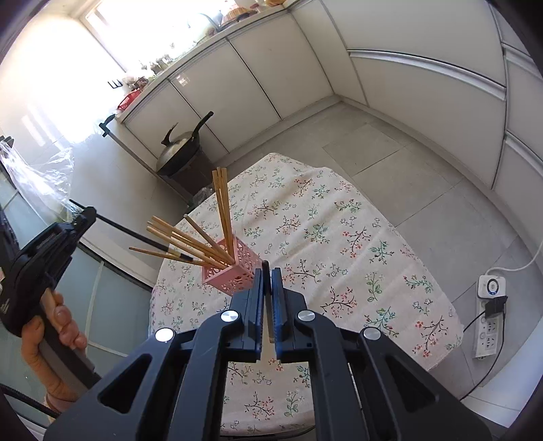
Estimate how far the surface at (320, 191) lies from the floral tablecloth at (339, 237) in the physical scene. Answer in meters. 0.13 m
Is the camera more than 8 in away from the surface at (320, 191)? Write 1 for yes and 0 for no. 1
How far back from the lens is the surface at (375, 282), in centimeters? 28 cm
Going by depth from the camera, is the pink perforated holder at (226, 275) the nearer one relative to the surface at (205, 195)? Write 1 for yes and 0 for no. 1
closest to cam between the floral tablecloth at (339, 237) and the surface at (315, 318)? the surface at (315, 318)
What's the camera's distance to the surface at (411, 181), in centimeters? 62 cm
